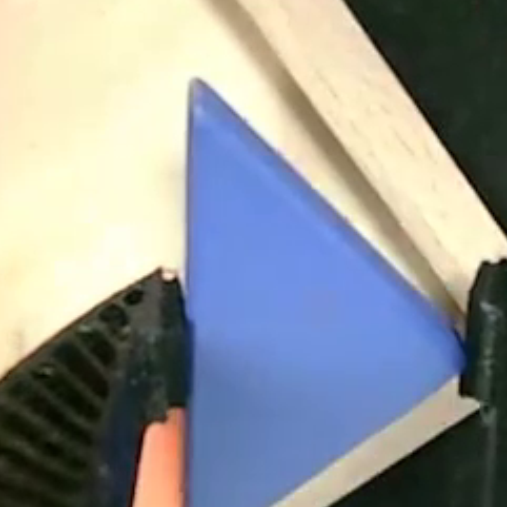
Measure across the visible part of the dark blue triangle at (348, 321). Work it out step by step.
Real size: about 3.4 cm
Edges: (187, 320), (448, 322)
Size in pixels = sqrt((448 - 187)^2 + (322 - 320)^2) = 261 px
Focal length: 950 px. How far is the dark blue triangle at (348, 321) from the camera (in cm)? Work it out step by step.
Depth = focal length * real size / size in pixels = 950 * 3.4 / 261 = 12.4 cm
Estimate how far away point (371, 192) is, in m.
0.13
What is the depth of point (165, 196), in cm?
13.2
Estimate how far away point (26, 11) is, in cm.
12.3
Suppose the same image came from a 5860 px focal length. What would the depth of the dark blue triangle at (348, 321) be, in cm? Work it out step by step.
Depth = focal length * real size / size in pixels = 5860 * 3.4 / 261 = 76.3 cm
